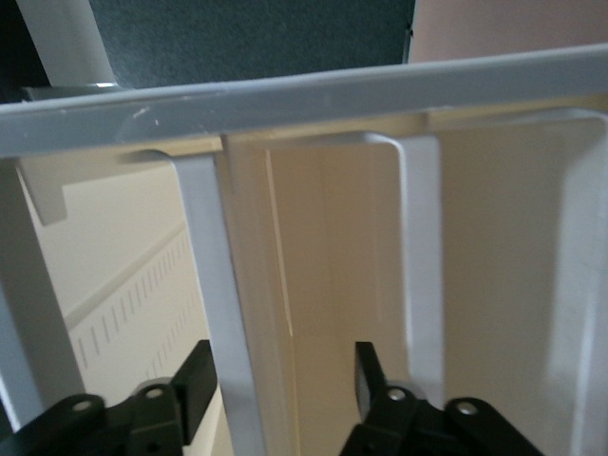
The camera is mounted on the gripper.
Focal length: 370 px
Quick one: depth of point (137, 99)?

About 9.1 cm

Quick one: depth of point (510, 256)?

About 15.9 cm

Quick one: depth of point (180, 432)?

About 9.1 cm

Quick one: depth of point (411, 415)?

About 10.6 cm

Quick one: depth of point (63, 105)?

About 9.1 cm

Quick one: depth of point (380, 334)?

About 17.2 cm

